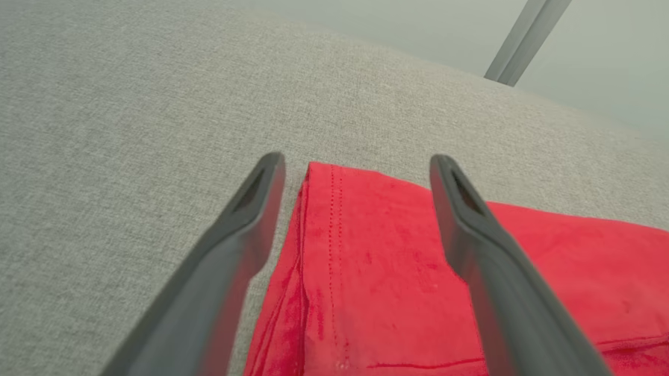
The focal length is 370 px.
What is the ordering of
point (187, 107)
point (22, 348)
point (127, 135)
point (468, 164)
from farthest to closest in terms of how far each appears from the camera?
1. point (468, 164)
2. point (187, 107)
3. point (127, 135)
4. point (22, 348)

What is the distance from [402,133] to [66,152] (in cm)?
20.7

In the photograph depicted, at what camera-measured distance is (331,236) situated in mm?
178

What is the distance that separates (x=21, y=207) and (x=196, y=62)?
150mm

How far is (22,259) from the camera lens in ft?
0.50

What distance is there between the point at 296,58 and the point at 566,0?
0.57m

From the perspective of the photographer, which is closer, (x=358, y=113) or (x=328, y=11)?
(x=358, y=113)

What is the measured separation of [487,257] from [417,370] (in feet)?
0.30

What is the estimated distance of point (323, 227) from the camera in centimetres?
18.0

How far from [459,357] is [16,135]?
242mm

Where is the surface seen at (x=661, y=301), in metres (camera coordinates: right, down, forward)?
(0.172, 0.061, 0.188)

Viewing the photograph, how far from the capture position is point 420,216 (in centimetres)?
20.0

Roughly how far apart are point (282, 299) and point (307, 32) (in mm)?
290

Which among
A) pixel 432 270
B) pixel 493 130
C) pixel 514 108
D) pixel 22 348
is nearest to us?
pixel 22 348

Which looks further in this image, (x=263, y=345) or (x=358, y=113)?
(x=358, y=113)

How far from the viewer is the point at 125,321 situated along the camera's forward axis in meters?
0.15

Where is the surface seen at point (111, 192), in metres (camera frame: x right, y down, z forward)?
(-0.109, 0.002, 0.179)

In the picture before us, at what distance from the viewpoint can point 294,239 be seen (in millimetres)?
183

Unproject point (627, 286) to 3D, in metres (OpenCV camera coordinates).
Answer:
(0.162, 0.055, 0.200)

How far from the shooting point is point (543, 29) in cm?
62.9

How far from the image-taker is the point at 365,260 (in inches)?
6.90

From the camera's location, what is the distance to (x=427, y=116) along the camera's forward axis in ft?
0.96

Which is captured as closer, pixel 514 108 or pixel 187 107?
pixel 187 107
